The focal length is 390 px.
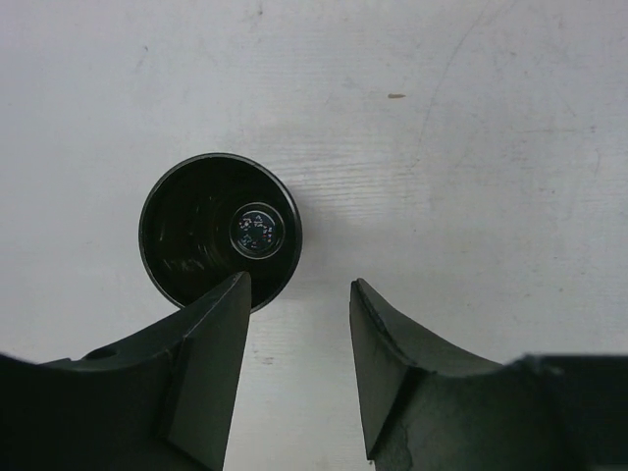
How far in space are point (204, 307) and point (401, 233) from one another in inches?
8.55

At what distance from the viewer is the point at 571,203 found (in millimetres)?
286

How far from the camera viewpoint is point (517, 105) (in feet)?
0.936

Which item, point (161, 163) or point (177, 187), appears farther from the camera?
point (161, 163)

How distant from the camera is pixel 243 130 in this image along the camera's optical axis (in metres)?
0.303

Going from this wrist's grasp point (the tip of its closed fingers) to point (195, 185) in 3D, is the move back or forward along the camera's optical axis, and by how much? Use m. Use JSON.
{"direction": "forward", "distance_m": 0.084}

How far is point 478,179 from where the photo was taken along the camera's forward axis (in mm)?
291

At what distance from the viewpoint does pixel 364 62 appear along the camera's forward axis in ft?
0.960

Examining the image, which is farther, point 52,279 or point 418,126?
point 52,279

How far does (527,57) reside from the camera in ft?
0.927

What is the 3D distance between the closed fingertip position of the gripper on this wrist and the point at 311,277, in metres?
0.157

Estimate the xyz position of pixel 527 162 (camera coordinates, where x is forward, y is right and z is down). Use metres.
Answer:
(0.287, 0.162, -0.058)

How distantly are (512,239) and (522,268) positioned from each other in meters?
0.023

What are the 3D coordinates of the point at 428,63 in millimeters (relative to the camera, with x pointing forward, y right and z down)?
(289, 88, -133)

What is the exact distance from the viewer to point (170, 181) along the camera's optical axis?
0.686ft

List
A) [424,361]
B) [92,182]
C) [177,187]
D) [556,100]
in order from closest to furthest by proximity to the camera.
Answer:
[424,361], [177,187], [556,100], [92,182]

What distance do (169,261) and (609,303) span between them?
0.317 metres

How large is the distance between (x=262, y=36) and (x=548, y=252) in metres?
0.274

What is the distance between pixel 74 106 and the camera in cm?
31.4

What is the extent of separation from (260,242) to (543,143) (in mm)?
225

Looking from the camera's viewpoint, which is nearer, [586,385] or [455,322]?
[586,385]

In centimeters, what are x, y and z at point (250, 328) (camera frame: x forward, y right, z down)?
(31.3, -5.0, 7.2)

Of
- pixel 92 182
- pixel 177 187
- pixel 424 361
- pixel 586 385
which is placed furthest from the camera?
pixel 92 182

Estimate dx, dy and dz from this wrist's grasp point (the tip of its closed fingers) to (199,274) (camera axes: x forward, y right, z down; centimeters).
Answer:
(9.7, -6.7, 0.5)

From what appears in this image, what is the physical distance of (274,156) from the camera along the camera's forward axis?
303 millimetres

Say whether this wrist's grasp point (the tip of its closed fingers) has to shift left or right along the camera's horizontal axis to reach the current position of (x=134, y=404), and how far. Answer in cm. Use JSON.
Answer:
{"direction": "left", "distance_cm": 2.1}

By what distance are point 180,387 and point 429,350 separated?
5.0 cm
